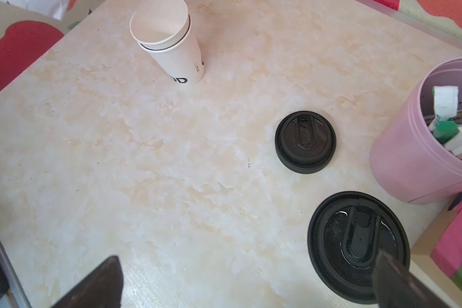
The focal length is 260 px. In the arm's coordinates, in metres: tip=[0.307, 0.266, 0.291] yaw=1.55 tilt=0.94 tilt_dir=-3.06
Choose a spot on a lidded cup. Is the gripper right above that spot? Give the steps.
Lidded cup: at (341, 233)
Going straight down, the gripper lands at: (275, 265)
Offset right in the picture ≈ 0.066 m
Offset up in the picture ≈ 0.025 m
Picture right, in the arm's axes = (cos(yaw), sin(yaw)) = (cos(1.55), sin(1.55)) = (0.021, 1.000)
Picture up, in the arm's axes = (-sin(yaw), cos(yaw)) = (-1.000, 0.021)
Move = offset right · picture right + offset up · picture up = 0.066 · (0.021, 1.000) + 0.025 · (-1.000, 0.021) = (-0.024, 0.067) m
Target = tip + move = (0.307, 0.266) + (-0.024, 0.067) = (0.283, 0.333) m
Length of the move = √((-0.024)² + 0.067²) = 0.071 m
Lined up (within 0.02 m)? 0.071 ≥ 0.02, so no
